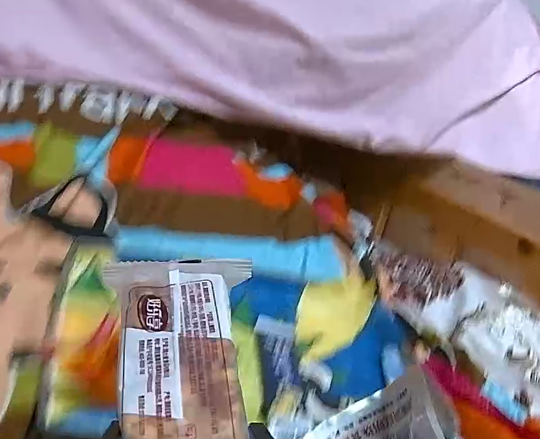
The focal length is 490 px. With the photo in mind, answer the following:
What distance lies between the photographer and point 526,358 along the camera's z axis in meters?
0.517

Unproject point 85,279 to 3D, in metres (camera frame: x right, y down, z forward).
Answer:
(-0.188, 0.058, 0.472)

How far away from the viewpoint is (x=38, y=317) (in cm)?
36.2

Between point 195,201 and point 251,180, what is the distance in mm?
106

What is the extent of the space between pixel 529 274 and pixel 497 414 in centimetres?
28.3

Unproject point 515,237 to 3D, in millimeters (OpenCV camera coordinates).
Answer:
(367, 11, 666)

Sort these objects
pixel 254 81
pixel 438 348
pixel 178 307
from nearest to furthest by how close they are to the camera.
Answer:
pixel 178 307 → pixel 438 348 → pixel 254 81

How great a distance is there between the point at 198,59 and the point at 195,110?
0.081 metres

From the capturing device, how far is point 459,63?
2.702 ft

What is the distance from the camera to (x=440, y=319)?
607 millimetres

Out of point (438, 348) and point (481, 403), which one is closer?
point (481, 403)

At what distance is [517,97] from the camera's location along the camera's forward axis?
2.780 feet

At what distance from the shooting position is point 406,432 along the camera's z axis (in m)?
0.187

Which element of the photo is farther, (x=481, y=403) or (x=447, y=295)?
(x=447, y=295)

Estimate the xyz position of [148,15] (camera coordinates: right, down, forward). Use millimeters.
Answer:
(-174, -326, 705)

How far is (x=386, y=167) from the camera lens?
3.041 feet

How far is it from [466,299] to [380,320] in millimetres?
146

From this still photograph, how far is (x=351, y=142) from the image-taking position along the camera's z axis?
0.809m

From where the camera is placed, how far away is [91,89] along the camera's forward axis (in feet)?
2.132

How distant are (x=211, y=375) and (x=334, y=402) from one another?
320mm

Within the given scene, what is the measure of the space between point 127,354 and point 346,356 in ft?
1.321

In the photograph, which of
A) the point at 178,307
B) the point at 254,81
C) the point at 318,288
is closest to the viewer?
the point at 178,307

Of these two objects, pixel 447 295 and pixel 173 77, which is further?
pixel 173 77
